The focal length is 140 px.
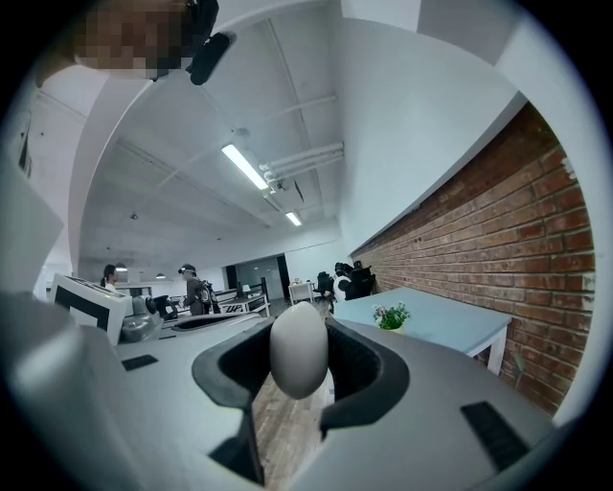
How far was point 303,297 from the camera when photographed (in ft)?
18.144

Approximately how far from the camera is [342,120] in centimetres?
145.8

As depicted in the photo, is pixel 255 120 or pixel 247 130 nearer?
pixel 247 130

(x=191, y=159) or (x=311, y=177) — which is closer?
(x=191, y=159)

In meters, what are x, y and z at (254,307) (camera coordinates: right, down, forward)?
(-1.886, 2.267, 5.029)

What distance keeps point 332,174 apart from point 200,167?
2.729 metres

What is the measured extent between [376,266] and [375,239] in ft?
1.784

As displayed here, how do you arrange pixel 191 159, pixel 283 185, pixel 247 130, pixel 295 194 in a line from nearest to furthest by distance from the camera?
1. pixel 247 130
2. pixel 191 159
3. pixel 283 185
4. pixel 295 194

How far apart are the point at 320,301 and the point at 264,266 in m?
2.669

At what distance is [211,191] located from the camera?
115.97 inches

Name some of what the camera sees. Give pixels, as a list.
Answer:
- brick wall [480, 249]

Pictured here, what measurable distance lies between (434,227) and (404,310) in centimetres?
63.1

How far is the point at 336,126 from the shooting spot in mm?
1792

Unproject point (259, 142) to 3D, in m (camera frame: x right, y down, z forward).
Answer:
(-0.741, -1.704, 1.996)

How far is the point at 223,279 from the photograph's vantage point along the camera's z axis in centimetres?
525.3

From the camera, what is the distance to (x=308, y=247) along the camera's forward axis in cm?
578.8

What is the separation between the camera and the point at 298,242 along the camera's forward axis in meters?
5.836

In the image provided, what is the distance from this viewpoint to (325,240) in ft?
18.927
